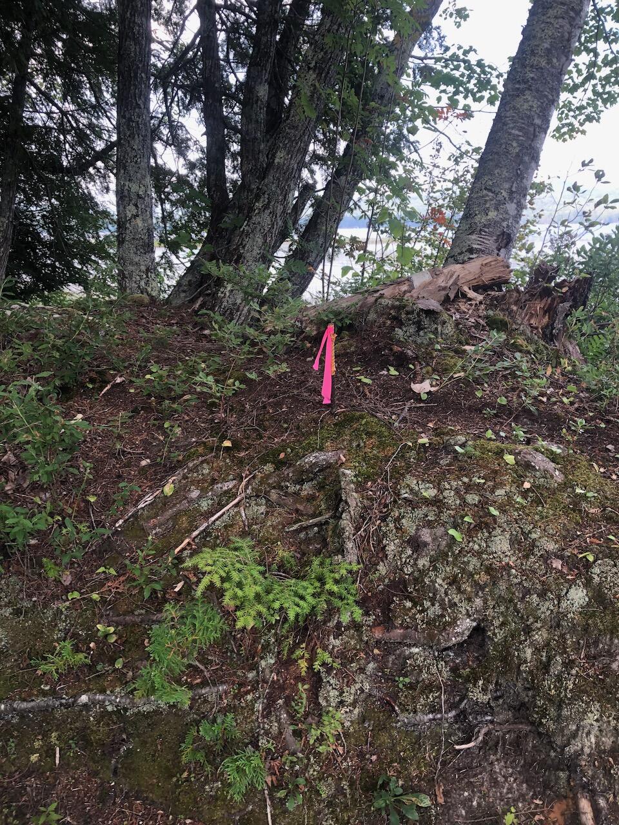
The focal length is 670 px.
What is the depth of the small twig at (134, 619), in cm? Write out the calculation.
Opposite edges: (106, 621), (163, 618)
True span ~ 15.9 cm
Apparent span = sqrt((163 - 106)**2 + (621 - 618)**2) = 57 px
Depth = focal length * true span / apparent span = 670 * 15.9 / 57 = 186.9 cm
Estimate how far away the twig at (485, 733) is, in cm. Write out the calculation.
Opposite edges: (454, 746), (531, 725)
True span ~ 20.4 cm
Apparent span = sqrt((531 - 454)**2 + (746 - 725)**2) = 80 px
Depth = focal length * true span / apparent span = 670 * 20.4 / 80 = 170.8 cm
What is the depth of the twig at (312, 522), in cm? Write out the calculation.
Opposite edges: (285, 530), (333, 516)
True span ~ 14.9 cm
Apparent span = sqrt((333 - 285)**2 + (530 - 516)**2) = 50 px
Depth = focal length * true span / apparent span = 670 * 14.9 / 50 = 199.7 cm
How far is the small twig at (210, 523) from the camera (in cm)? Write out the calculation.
Opposite edges: (173, 553), (244, 493)
True span ~ 27.7 cm
Apparent span = sqrt((244 - 173)**2 + (553 - 493)**2) = 93 px
Depth = focal length * true span / apparent span = 670 * 27.7 / 93 = 199.6 cm
